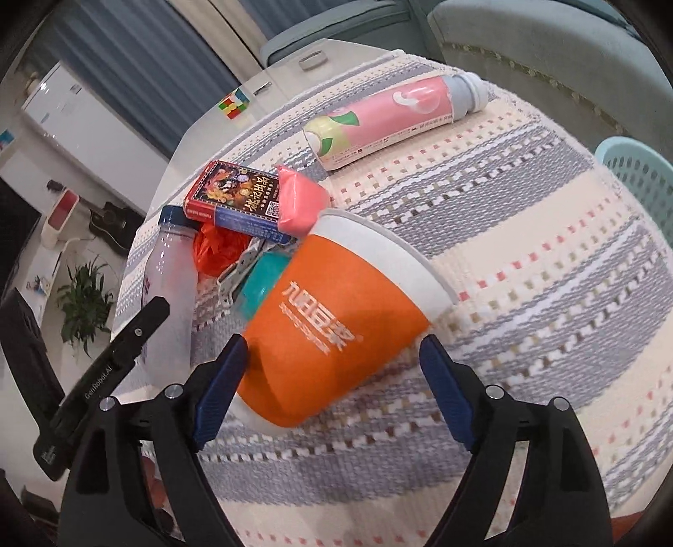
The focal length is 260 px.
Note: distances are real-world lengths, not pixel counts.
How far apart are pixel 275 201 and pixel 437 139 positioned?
14.7 centimetres

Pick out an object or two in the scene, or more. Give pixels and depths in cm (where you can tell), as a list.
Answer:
- teal plastic basket [639,176]
- teal packet [261,281]: 16.7 cm
- toppled orange paper cup [336,327]: 10.6 cm
- pink packet [298,202]: 16.6 cm
- pink drink bottle [390,113]: 17.3 cm

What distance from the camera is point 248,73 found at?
150.9 centimetres

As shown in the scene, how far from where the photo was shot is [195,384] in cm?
7.4

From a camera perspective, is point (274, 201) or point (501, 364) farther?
point (274, 201)

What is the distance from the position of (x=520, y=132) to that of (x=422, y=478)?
258mm

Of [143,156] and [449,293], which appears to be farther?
[143,156]

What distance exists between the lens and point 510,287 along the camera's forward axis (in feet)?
0.392

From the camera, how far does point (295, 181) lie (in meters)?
0.172

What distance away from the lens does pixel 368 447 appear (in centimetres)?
11.6

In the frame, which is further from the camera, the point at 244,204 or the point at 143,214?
the point at 143,214

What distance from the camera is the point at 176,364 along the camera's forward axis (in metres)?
0.178

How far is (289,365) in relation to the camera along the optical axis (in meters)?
0.108

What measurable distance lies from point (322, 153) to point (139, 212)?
210.2 cm

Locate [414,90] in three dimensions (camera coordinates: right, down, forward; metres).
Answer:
(0.064, -0.149, 0.165)

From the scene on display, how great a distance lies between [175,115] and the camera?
1.546 metres

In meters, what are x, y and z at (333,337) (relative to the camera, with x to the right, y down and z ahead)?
(-0.001, 0.026, 0.106)

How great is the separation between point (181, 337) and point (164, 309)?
0.041m
